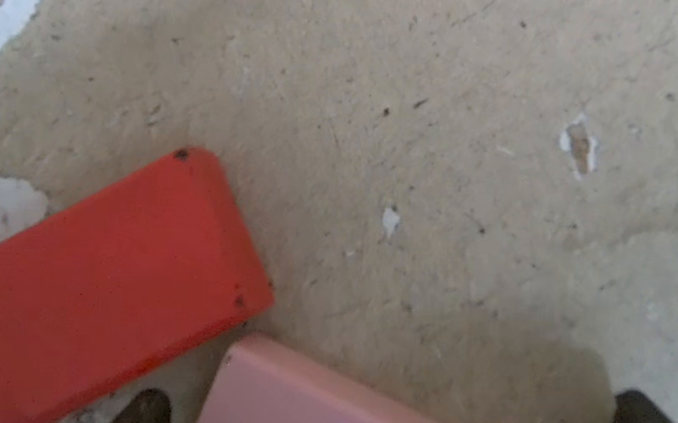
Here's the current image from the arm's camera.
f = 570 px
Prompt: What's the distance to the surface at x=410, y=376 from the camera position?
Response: 10.8 centimetres.

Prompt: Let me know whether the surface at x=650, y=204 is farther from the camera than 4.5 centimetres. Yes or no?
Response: Yes.

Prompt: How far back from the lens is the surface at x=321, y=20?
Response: 11.3 centimetres.

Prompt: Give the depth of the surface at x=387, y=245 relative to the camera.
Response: 10.9 centimetres.

